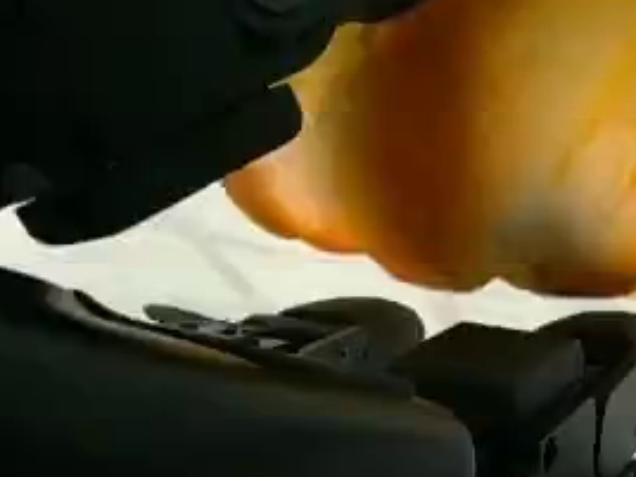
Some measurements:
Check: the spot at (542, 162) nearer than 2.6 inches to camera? No.
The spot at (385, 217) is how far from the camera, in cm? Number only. 14.4
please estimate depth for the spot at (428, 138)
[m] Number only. 0.136
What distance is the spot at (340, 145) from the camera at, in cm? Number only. 14.4
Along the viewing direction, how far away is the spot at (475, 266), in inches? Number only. 5.7
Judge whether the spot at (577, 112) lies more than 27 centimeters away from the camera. No.
